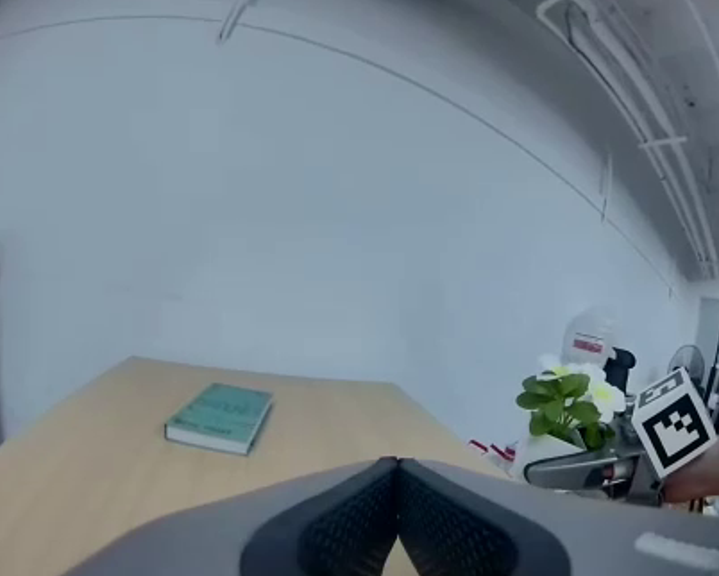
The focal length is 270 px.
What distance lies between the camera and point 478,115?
3.987ft

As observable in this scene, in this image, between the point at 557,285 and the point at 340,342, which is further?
the point at 557,285

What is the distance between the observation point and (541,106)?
1.36 metres

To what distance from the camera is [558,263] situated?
1.41m

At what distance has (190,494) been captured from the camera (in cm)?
29.4

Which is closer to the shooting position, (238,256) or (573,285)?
(238,256)

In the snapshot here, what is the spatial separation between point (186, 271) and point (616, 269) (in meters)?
2.78

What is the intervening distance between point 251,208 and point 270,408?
67.5 cm

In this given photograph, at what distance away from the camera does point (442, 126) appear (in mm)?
1152

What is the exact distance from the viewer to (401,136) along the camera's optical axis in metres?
1.10

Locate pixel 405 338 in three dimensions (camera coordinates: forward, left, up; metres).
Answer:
(1.106, -0.190, -0.212)

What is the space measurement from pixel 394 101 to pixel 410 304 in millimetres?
891

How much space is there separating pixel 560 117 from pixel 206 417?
237.2 centimetres

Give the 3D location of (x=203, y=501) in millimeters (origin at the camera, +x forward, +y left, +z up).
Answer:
(288, 234, -290)

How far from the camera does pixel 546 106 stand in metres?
1.38

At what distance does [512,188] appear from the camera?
1.28 meters

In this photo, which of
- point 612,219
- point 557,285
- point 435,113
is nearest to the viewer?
point 435,113

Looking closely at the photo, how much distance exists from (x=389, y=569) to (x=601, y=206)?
2.44 m

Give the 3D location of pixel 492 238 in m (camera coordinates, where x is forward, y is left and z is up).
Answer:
(1.241, -0.646, 0.259)

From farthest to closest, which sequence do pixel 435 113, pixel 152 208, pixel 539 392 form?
pixel 435 113 → pixel 152 208 → pixel 539 392

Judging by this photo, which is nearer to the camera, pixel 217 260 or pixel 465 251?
pixel 217 260

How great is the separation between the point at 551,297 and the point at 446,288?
2.639ft

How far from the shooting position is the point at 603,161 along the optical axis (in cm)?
158.9
